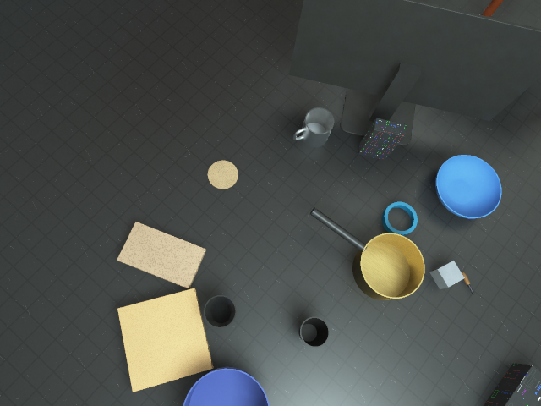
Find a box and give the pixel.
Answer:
(381, 139)

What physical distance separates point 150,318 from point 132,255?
0.579ft

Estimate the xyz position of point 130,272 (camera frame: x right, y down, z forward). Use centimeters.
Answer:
(-37.4, 18.7, 121.0)

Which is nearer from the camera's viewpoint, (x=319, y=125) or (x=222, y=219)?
(x=222, y=219)

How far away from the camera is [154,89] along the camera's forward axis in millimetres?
1369

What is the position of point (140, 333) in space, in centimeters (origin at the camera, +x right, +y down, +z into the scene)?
(-32.4, 32.6, 113.0)

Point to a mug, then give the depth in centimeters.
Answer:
(318,124), 137.1 centimeters

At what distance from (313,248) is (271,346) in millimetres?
286

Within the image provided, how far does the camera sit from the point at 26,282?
1184 mm

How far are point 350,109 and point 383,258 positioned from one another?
463 mm

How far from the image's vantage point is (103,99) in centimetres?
134.8

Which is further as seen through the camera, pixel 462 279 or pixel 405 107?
pixel 405 107

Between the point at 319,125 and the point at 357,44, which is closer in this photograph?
the point at 357,44

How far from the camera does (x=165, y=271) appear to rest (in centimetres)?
119.5

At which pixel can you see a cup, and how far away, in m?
(220, 311), 1.194 m

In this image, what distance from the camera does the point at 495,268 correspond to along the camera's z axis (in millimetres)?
1288

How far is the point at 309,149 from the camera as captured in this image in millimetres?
1351

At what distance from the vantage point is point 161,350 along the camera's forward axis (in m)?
1.122

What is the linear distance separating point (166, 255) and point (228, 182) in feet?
0.886

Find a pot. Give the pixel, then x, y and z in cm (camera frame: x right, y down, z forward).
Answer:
[382,262], at (31.3, 16.7, 126.4)

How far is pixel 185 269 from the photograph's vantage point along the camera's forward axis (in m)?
1.200
